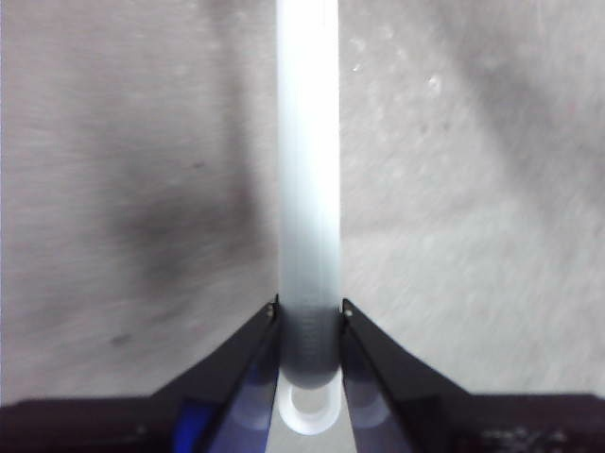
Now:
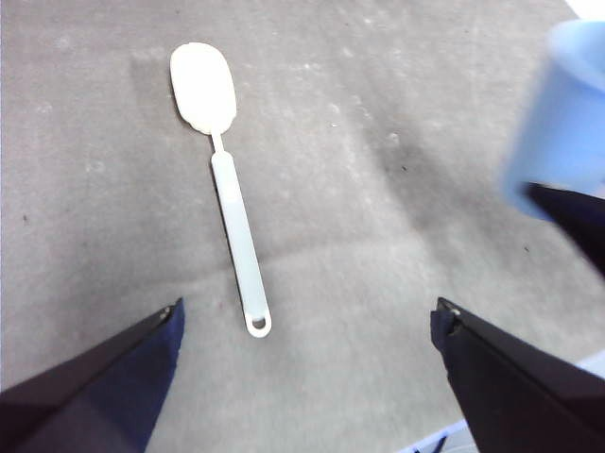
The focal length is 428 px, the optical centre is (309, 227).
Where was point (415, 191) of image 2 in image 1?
[460, 156]
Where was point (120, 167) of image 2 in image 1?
[69, 139]
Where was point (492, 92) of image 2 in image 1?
[561, 17]
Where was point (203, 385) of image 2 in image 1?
hidden
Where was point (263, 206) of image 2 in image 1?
[260, 185]
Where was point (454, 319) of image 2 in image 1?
on the gripper
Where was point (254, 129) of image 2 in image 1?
[250, 79]
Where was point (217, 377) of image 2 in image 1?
hidden
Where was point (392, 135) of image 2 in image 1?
[432, 80]
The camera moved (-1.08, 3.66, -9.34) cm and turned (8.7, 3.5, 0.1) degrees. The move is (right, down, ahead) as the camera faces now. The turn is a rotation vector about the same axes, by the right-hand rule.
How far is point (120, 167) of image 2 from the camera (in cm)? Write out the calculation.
Match in image 1: (69, 139)
Lens distortion: small
Without the rotation = (69, 139) rotated by (-8.7, -3.5, -0.1) degrees = (38, 204)
Disparity in x = 38 - 120 = -82 px
Pixels from centre = 38 - 309 = -271 px
Depth = (focal length * move right - pixels from centre * move ahead) / disparity = (428 * (-1.08) - (-271) * (-9.34)) / (-82) = (-462.24 - 2531.14) / (-82) = -2993.38 / (-82) = 36.5 cm
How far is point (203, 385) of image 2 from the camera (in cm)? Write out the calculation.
Match in image 1: hidden, so can't triangulate
Depth by eye: about 30.4 cm
